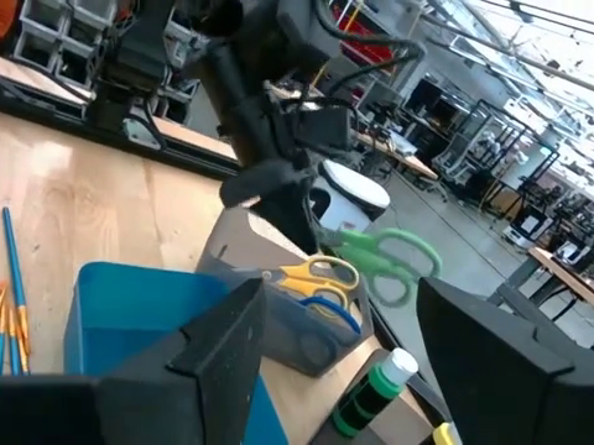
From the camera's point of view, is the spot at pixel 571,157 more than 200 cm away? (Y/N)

Y

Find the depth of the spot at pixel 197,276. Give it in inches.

14.6 in or so.

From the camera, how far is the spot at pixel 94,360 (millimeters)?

About 320 mm from the camera.

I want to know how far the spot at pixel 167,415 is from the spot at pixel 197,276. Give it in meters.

My estimate is 0.332 m.

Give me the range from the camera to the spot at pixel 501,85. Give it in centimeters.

Somewhere near 492.8 cm.

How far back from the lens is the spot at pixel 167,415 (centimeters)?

About 4.8 cm.

